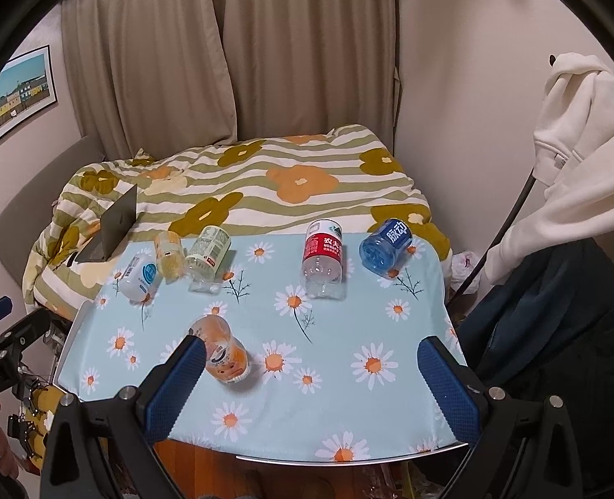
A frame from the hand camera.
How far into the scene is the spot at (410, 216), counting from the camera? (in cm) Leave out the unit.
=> 63.1
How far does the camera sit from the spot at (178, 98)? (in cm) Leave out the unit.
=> 121.9
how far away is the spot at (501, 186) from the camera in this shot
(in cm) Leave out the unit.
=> 57.5
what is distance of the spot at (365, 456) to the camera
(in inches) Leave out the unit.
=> 8.4
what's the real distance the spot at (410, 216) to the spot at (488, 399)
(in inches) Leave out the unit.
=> 24.8
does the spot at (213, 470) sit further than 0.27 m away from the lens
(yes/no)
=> yes
